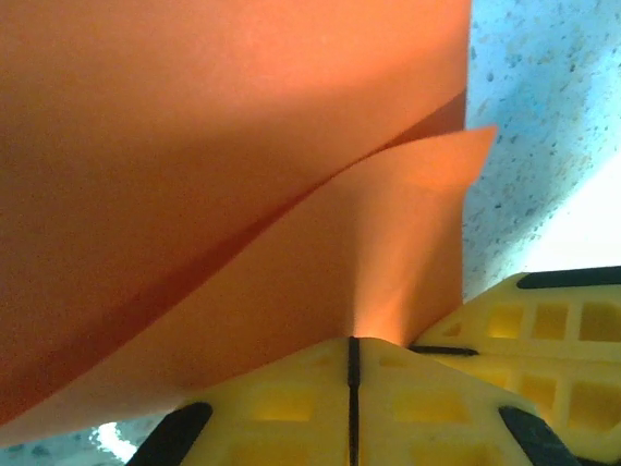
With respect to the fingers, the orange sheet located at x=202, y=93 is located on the left.
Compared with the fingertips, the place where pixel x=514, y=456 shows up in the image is lower.
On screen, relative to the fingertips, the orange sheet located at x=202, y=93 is higher.
